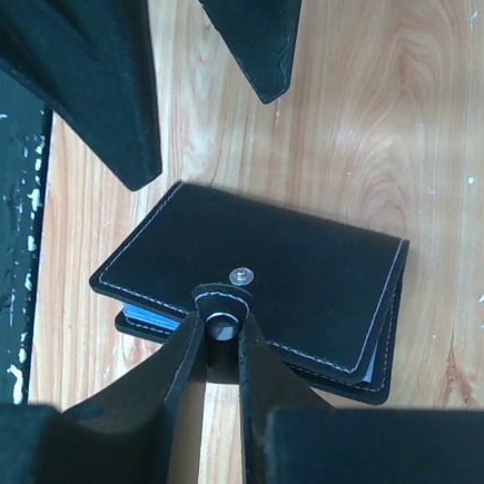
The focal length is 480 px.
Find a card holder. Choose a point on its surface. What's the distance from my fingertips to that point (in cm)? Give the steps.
Where the fingertips would meet: at (221, 325), depth ~ 14.9 cm
Card holder: at (325, 265), depth ~ 17.3 cm
Forward = object depth - fingertip depth = 17.3 - 14.9 = 2.4 cm
Right of the fingertips ~ 3.7 cm
Down from the fingertips ~ -1.8 cm
Straight-line distance = sqrt(forward**2 + right**2 + down**2) = sqrt(2.4**2 + 3.7**2 + (-1.8)**2) = 4.8 cm
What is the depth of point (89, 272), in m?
0.239
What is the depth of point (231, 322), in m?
0.133
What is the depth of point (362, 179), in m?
0.209
